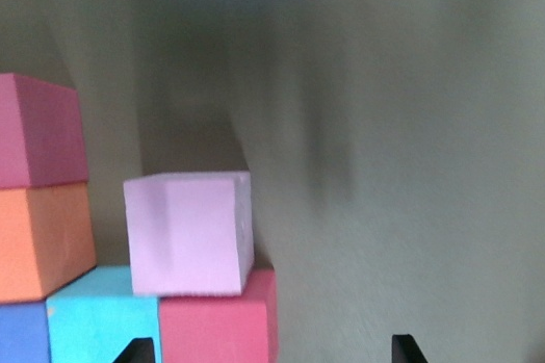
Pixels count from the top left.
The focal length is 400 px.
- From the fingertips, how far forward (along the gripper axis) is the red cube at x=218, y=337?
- 5 cm
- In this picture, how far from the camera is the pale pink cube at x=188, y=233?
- 21 cm
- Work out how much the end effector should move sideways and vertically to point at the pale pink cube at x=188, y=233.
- 5 cm left / 3 cm up
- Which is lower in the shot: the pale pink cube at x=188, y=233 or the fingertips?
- the fingertips
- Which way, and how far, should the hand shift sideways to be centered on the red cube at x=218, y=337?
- 3 cm left
